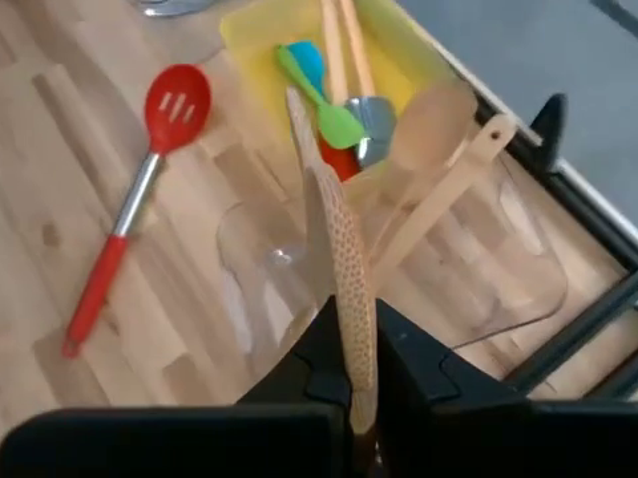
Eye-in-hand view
<question>Between the point at (320,132) and the point at (193,45), which is at greater depth?</question>
<answer>the point at (193,45)</answer>
<question>Between the point at (590,282) and the point at (19,177), which is at greater depth?</question>
<answer>the point at (19,177)</answer>
<question>Checking: how far is the point at (541,169) from my camera right now?</question>
<answer>45 cm</answer>
<question>What's the depth of the point at (8,158) in this frame?</question>
<answer>52 cm</answer>
<question>How far off is the point at (282,267) from whoever took this picture?</question>
<answer>46 cm</answer>
<question>distance the point at (541,169) and the point at (193,45)</question>
<answer>45 cm</answer>
